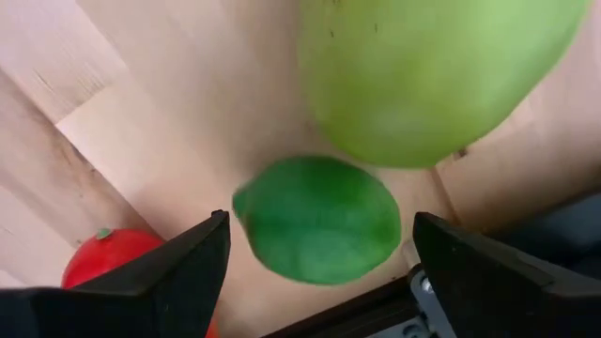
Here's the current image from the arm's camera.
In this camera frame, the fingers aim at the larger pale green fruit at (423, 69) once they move up.
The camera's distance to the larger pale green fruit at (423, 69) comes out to 2.5 inches.
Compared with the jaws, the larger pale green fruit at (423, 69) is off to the right.
